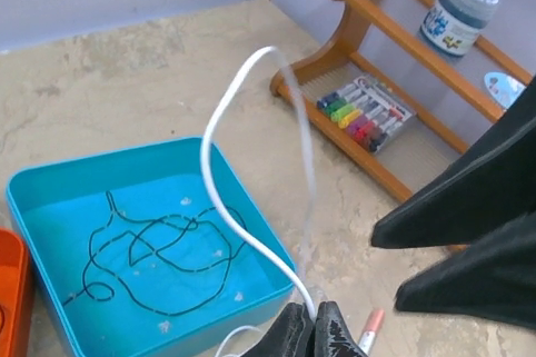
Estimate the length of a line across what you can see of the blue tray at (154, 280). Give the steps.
Actual size ≈ 19.5 cm
Edges: (102, 154), (195, 354)
Size in the image = √((195 - 102)² + (354 - 154)²) = 221 px
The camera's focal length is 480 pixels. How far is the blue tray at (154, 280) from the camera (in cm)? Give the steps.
Depth = focal length · actual size / size in the image = 480 · 19.5 / 221 = 42.4 cm
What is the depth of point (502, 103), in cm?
53.7
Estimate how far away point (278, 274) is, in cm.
46.2
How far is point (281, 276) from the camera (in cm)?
45.8
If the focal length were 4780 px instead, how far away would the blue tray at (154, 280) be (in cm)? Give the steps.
Depth = focal length · actual size / size in the image = 4780 · 19.5 / 221 = 421.8 cm
